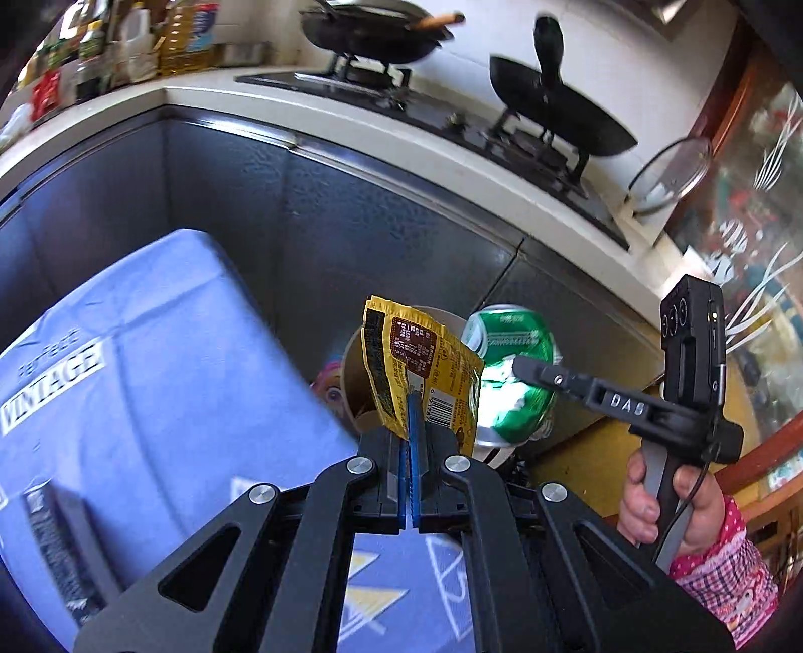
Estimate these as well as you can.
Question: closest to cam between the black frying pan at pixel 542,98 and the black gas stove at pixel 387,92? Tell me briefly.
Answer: The black frying pan is closest.

